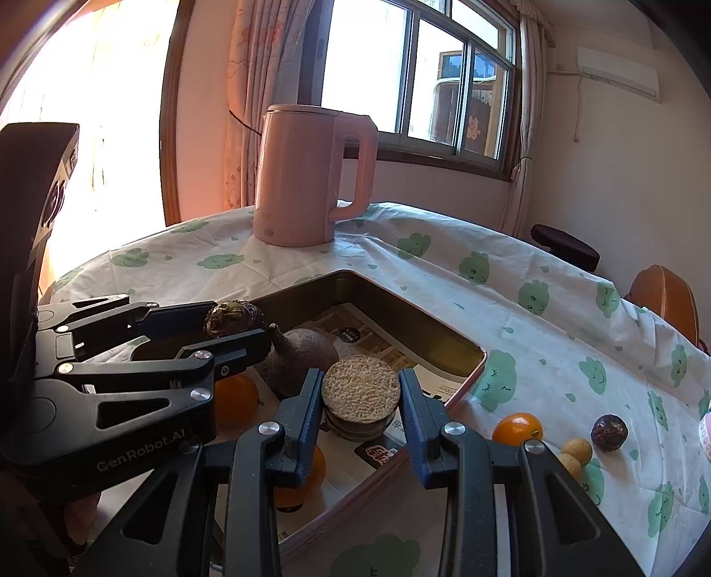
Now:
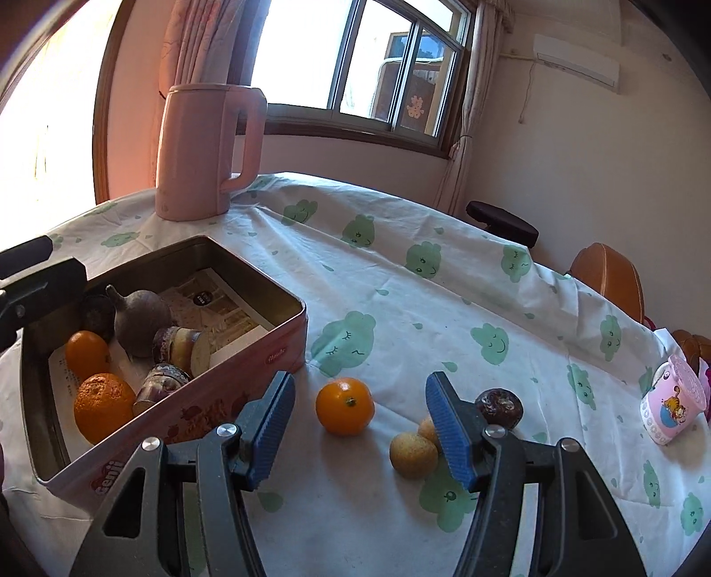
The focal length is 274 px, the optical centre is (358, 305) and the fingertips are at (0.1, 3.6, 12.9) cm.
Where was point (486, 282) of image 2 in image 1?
[585, 318]
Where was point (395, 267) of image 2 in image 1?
[511, 305]
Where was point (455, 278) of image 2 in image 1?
[560, 315]
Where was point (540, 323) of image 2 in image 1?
[626, 354]
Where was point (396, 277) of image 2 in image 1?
[514, 315]
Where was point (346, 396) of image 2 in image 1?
[531, 429]
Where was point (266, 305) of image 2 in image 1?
[419, 343]
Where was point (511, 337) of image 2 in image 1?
[607, 369]
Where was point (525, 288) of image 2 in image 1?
[615, 323]
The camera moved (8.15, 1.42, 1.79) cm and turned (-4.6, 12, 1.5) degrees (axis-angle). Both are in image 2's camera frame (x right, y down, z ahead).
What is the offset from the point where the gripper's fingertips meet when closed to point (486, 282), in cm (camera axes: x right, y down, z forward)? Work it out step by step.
Same point in image 1: (585, 318)
Lens distortion: too large to triangulate
Estimated depth ≈ 30.1 cm
Right of the camera ≈ 15.3 cm
Down from the camera ≈ -2.8 cm
Offset = (right, down, depth) − fingertips = (15.3, -2.8, 30.1) − (0.1, 3.6, 12.9) = (15.2, -6.4, 17.2) cm
Between the fingers? no
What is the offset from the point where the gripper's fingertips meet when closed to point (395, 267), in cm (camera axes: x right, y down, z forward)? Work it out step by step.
Same point in image 1: (511, 305)
Lens distortion: too large to triangulate
Estimated depth ≈ 32.5 cm
Right of the camera = (x − centre x) × depth / focal length = (395 − 358) × 32.5 / 274 = 4.4 cm
Down from the camera = (y − centre y) × depth / focal length = (267 − 305) × 32.5 / 274 = -4.5 cm
Offset = (right, down, depth) − fingertips = (4.4, -4.5, 32.5) − (0.1, 3.6, 12.9) = (4.3, -8.1, 19.6) cm
Between the fingers? no
